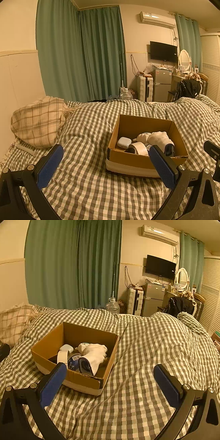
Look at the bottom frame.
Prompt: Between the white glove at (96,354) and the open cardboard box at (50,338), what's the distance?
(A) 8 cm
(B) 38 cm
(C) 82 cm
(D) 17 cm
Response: (D) 17 cm

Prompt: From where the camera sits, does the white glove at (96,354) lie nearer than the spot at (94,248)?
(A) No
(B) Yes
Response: (B) Yes

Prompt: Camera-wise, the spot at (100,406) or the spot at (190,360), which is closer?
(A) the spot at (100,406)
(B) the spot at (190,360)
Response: (A) the spot at (100,406)

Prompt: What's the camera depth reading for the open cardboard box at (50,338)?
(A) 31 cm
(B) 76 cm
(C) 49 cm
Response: (A) 31 cm

